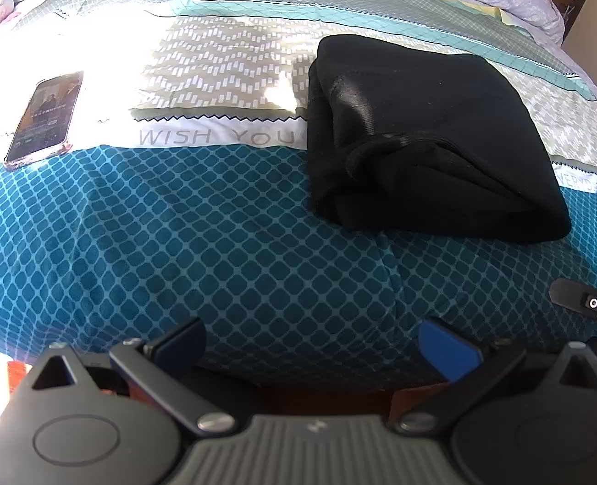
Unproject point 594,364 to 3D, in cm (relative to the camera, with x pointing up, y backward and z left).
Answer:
(-3.4, -6.3, -8.0)

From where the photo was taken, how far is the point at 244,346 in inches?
7.36

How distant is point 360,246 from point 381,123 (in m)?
0.080

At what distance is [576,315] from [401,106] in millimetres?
231

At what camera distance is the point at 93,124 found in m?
0.268

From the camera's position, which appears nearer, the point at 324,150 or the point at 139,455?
the point at 139,455

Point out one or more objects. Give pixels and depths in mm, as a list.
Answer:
- black pants [431,141]: 187 mm
- phone [44,118]: 261 mm

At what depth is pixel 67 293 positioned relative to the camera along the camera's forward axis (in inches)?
7.00

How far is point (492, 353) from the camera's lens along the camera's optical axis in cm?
8.9

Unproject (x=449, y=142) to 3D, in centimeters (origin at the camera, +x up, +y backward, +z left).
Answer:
(6.1, -18.8, -9.1)

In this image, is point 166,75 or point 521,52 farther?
point 521,52

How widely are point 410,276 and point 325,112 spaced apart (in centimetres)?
13.9

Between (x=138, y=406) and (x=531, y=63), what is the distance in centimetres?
85.8

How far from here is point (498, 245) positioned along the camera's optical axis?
0.234 m

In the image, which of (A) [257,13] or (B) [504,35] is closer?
(A) [257,13]

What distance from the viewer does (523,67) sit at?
1.741 feet

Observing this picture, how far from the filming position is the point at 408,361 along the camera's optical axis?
0.205 m

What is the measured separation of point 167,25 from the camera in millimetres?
402
